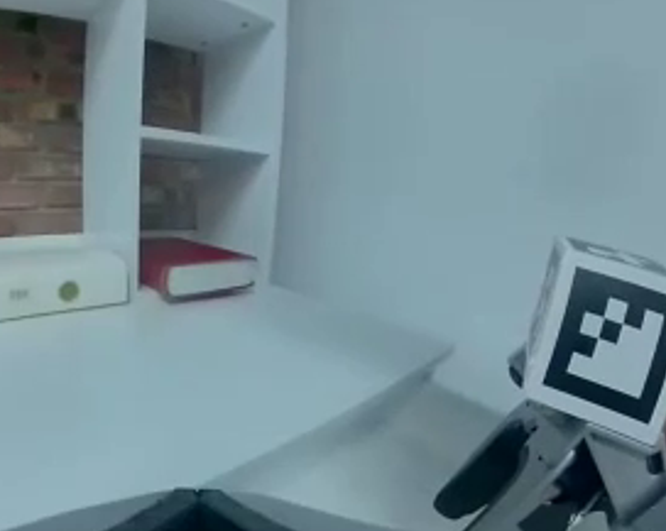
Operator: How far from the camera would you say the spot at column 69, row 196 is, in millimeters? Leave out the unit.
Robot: 631
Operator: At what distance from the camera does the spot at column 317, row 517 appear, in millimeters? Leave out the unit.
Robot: 85
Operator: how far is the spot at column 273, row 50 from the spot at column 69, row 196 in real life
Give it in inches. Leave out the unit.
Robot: 19.7
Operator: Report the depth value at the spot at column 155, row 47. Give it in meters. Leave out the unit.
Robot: 0.730
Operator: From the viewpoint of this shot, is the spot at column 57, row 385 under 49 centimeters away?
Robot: yes
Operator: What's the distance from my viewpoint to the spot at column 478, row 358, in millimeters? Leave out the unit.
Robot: 836
